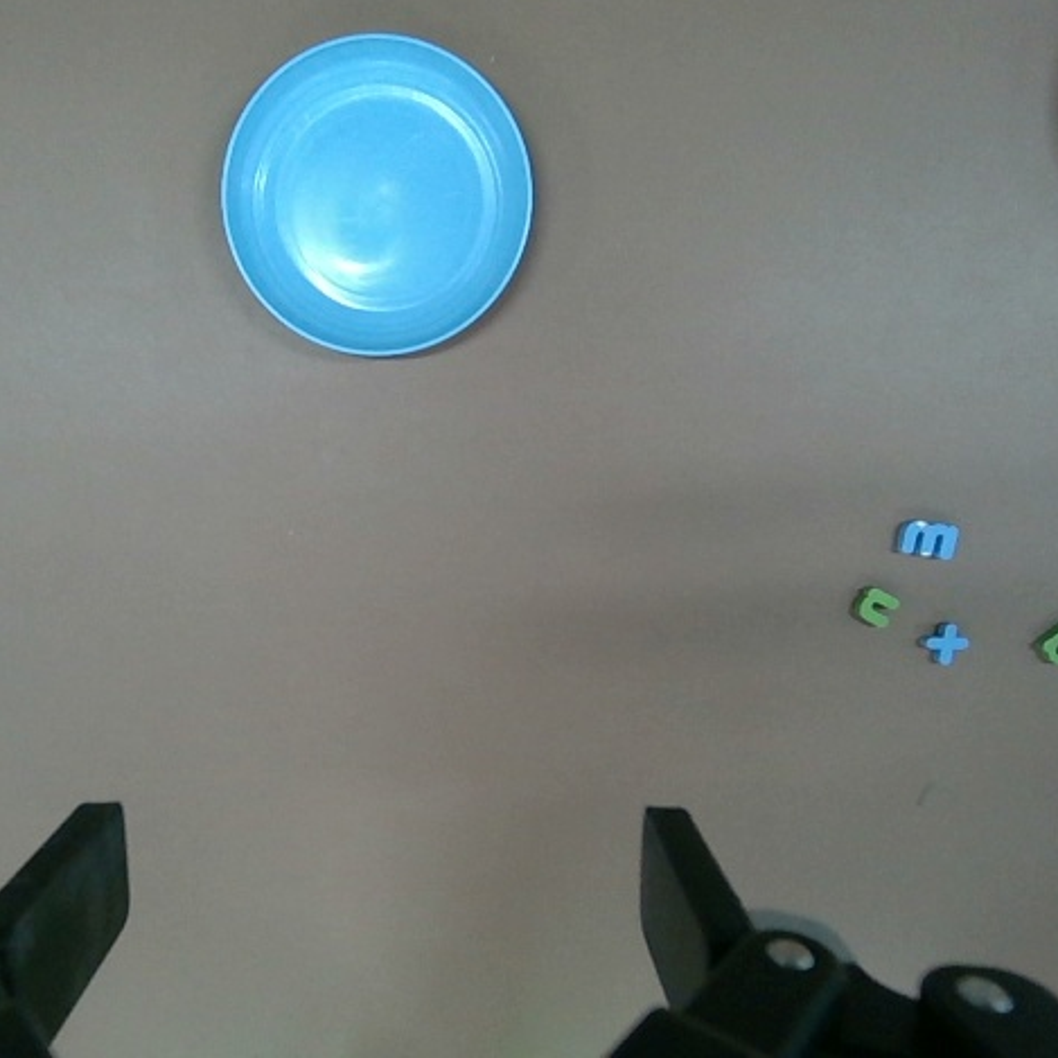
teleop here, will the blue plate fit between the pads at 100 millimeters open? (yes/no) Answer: no
